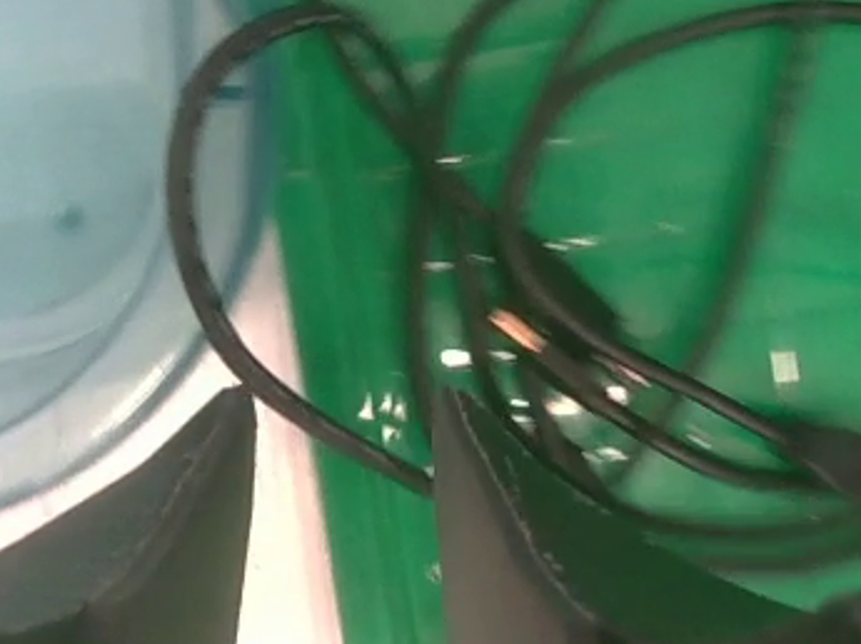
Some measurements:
State whether the green tray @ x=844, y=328 appears left or right of the gripper.
a. left
b. right
Answer: b
What's the approach distance from the fingertips to the green tray?
a. 39.9 cm
b. 8.3 cm
c. 18.1 cm
d. 87.7 cm
Answer: b
